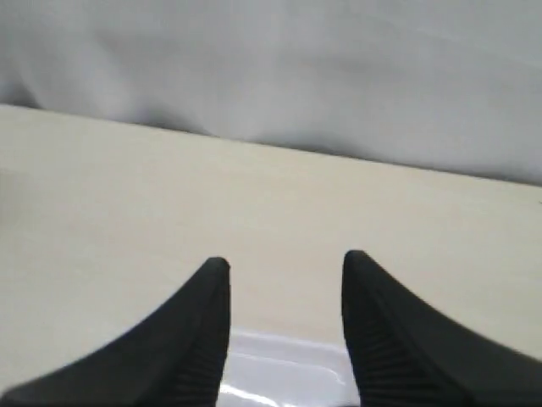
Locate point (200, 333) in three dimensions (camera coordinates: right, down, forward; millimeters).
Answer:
(-13, 28, 81)

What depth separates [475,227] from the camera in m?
0.430

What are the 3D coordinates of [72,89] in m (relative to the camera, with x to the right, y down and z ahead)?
(-0.230, -0.115, 0.489)

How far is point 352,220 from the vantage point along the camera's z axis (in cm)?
43.3

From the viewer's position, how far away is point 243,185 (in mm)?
459

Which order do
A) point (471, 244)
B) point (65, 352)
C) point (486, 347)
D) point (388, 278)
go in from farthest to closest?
point (471, 244) > point (65, 352) > point (388, 278) > point (486, 347)

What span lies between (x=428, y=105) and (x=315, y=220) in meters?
0.156

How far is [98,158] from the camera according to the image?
1.570 feet

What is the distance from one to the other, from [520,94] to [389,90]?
0.109 metres

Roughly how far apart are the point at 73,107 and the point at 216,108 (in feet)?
0.621

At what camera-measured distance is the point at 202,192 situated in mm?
453

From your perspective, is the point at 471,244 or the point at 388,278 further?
the point at 471,244

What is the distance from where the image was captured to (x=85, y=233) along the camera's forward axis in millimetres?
422

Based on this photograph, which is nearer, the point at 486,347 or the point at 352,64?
the point at 486,347

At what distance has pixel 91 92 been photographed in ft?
1.592

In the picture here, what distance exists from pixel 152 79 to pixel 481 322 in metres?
0.399

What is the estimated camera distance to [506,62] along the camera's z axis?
1.152 ft

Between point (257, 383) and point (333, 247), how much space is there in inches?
5.67

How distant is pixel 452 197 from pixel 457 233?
0.042 meters

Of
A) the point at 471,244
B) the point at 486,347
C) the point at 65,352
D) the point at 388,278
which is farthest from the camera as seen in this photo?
the point at 471,244

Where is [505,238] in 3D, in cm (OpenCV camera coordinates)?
(23.6, 5.1, 42.3)

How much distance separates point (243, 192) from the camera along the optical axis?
17.84 inches
